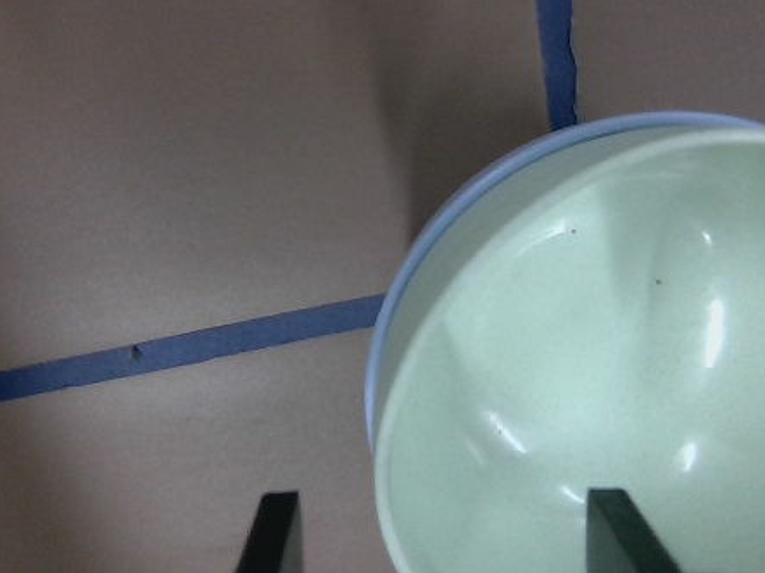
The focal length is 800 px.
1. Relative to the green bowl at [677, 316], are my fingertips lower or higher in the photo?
In the photo, the fingertips appear lower than the green bowl at [677, 316].
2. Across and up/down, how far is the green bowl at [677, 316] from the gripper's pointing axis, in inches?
Go 3.0 in right and 1.1 in up.
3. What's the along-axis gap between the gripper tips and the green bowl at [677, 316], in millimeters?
Still 82 mm.
